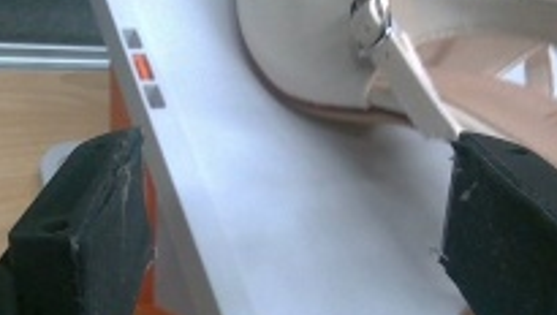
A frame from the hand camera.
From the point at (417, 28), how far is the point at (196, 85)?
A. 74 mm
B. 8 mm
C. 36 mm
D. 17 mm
A

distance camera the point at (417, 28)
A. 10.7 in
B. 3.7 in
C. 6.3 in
C

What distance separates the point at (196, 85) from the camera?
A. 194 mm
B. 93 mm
A

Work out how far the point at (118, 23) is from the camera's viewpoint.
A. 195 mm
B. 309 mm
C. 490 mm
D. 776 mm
A

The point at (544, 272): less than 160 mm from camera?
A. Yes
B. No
A

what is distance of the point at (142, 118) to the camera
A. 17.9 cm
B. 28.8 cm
A

